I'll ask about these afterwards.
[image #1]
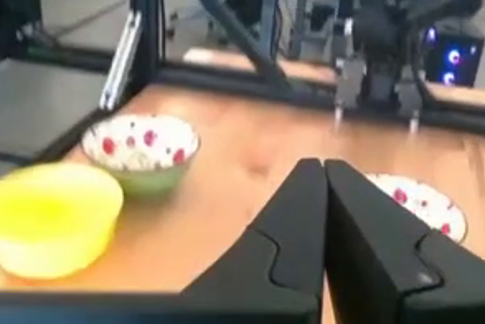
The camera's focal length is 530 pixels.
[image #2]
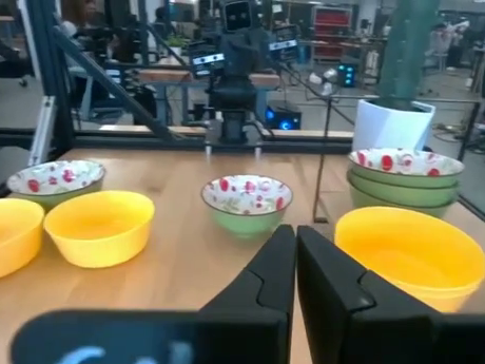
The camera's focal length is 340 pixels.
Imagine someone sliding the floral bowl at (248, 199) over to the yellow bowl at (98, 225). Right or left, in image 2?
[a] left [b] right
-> [a] left
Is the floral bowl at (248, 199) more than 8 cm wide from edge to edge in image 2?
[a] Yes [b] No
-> [a] Yes
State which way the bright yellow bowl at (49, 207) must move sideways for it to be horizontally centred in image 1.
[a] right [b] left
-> [a] right
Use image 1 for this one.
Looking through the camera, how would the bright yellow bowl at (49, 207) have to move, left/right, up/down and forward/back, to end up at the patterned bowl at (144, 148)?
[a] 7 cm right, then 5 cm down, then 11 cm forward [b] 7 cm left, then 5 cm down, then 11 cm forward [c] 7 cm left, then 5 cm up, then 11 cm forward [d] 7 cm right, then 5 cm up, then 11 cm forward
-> [d] 7 cm right, then 5 cm up, then 11 cm forward
